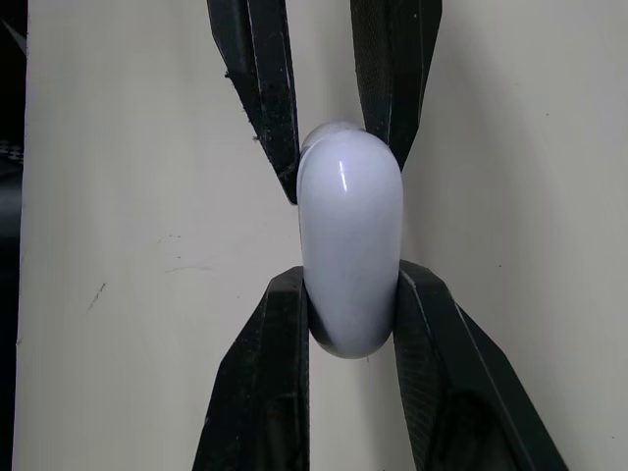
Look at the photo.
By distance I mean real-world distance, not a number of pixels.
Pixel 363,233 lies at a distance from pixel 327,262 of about 0.009 meters.
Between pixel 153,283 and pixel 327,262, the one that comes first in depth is pixel 327,262.
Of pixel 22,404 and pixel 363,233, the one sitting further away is pixel 22,404.
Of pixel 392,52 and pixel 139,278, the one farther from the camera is pixel 139,278.
